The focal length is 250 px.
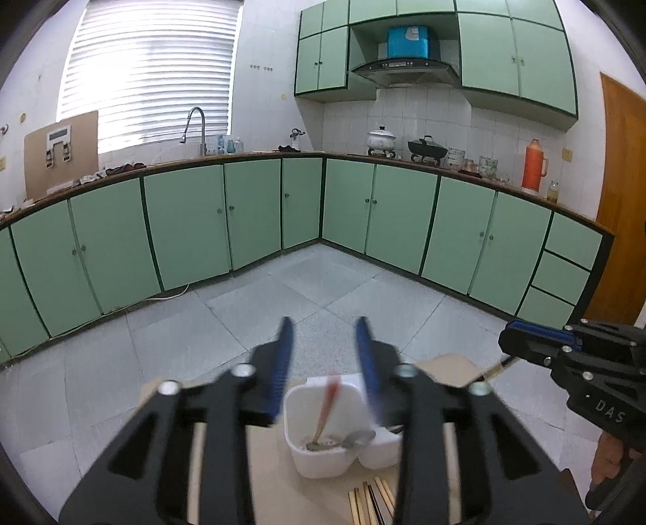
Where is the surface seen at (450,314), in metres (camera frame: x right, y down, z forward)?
(0.747, 0.293, 1.319)

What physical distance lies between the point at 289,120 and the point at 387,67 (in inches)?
43.44

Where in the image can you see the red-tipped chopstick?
[328,408]

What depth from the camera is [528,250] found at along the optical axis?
1040mm

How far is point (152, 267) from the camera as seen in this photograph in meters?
1.149

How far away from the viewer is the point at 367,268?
1807 millimetres

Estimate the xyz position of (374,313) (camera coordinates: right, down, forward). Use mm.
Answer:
(270, 262, 1326)

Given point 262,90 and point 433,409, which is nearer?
point 433,409

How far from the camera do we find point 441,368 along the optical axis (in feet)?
1.210

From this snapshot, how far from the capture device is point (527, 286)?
3.589ft

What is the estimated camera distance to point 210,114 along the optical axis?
1.519 metres

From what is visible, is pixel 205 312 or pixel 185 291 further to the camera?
pixel 185 291

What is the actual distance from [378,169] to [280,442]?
163.7 cm

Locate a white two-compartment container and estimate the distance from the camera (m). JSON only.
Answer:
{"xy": [324, 456], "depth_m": 0.148}

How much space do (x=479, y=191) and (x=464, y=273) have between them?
0.515m

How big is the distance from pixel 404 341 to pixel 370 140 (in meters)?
1.463

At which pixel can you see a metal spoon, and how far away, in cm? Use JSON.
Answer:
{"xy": [356, 437], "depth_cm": 15.7}

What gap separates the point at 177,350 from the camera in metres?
0.953

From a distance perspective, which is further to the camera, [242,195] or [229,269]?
[229,269]

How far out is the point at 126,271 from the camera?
102.8 cm
